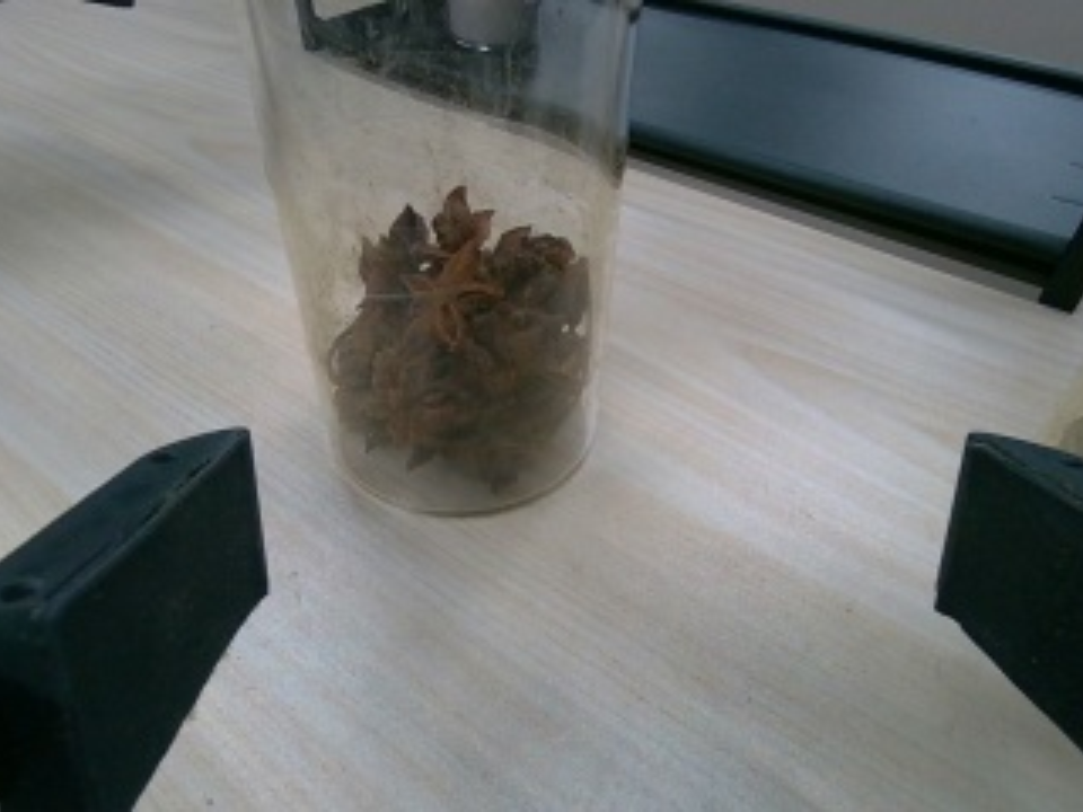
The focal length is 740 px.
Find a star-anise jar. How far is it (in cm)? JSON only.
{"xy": [445, 103], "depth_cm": 10.7}
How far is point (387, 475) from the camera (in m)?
0.157
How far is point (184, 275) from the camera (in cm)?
22.9
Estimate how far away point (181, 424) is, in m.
0.180
